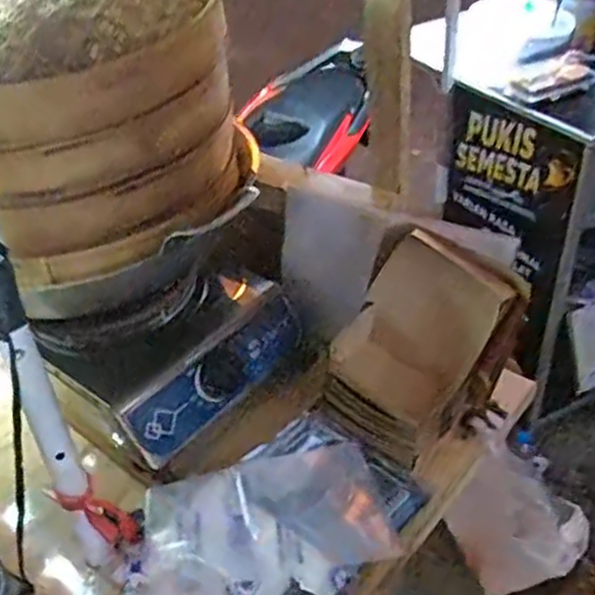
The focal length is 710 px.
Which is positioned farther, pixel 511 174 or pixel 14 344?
pixel 511 174

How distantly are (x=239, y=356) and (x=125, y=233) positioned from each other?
21.7 centimetres

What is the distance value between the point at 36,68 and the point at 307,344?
0.455m

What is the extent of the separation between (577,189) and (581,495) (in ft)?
2.704

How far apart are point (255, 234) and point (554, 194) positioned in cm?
77.8

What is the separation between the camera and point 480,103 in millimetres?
1525

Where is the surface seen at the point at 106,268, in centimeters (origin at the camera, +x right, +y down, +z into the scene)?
(-19.2, -2.9, 70.9)

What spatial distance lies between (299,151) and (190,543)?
6.691ft

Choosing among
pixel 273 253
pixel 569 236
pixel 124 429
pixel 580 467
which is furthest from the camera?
pixel 580 467

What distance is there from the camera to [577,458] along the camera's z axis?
180.4 centimetres

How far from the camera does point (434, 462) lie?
788mm

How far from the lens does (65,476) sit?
2.150ft

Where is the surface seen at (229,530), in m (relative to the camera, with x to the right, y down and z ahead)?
(-0.069, 0.236, 0.700)

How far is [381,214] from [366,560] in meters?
0.387

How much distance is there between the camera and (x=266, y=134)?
1.737 metres

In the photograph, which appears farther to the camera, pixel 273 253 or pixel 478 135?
pixel 478 135

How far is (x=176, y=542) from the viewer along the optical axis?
68.2cm

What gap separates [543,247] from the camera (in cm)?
154.8

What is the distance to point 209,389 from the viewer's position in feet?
2.658

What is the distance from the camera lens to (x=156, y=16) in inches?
26.99

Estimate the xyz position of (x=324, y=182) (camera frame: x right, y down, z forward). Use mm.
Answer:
(32, -138, 888)

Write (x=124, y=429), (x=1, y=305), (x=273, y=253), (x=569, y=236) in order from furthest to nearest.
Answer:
(x=569, y=236) → (x=273, y=253) → (x=124, y=429) → (x=1, y=305)

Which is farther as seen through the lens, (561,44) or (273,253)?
(561,44)
